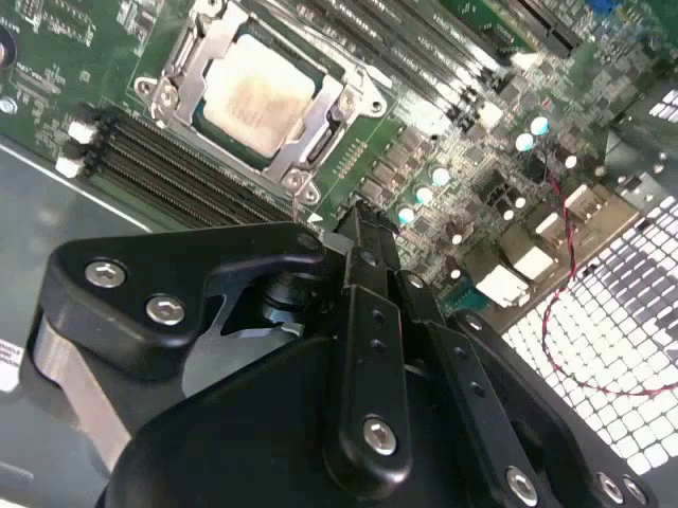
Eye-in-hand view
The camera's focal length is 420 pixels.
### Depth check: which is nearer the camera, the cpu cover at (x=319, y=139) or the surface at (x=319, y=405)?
The surface at (x=319, y=405)

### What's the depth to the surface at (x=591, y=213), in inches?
8.4 inches

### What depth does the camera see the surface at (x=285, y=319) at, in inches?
4.3 inches

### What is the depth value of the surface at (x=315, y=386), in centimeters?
7.4 centimeters

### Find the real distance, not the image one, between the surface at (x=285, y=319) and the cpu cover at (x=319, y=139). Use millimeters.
118 millimeters

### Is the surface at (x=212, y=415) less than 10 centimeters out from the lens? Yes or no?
Yes

